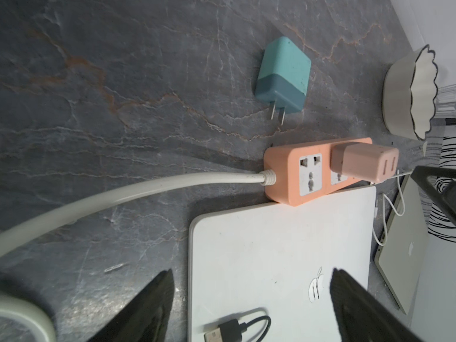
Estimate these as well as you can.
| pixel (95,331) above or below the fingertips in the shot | Below. |
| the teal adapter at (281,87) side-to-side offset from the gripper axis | Right by 2.5 centimeters. |
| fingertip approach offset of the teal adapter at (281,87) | 10.6 centimeters. |
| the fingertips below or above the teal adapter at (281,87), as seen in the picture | Below. |
